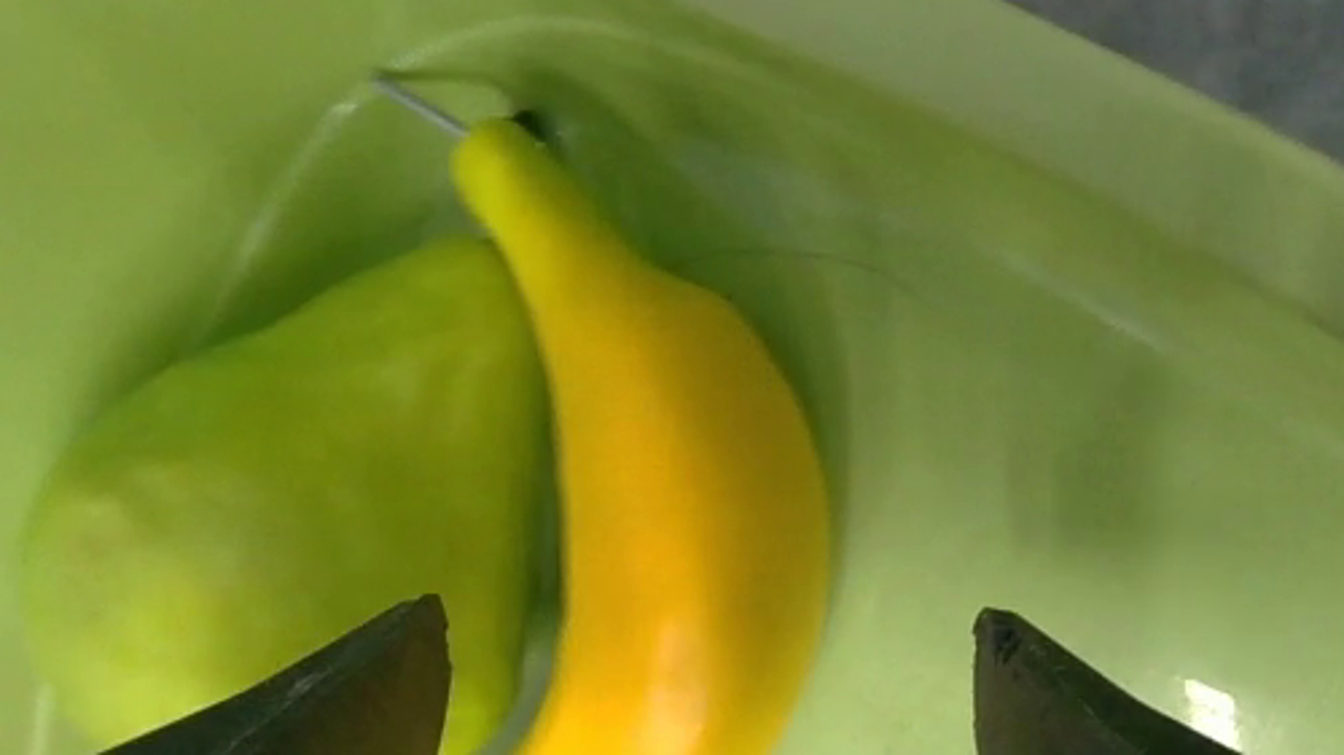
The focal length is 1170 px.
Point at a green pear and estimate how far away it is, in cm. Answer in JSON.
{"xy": [297, 487], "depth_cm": 15.2}
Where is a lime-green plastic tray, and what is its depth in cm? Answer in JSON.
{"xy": [1237, 431], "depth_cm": 14.5}
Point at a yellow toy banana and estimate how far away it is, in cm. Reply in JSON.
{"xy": [684, 447], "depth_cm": 15.2}
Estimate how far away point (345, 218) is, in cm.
17.6
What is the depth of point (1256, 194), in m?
0.078
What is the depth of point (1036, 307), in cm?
15.1
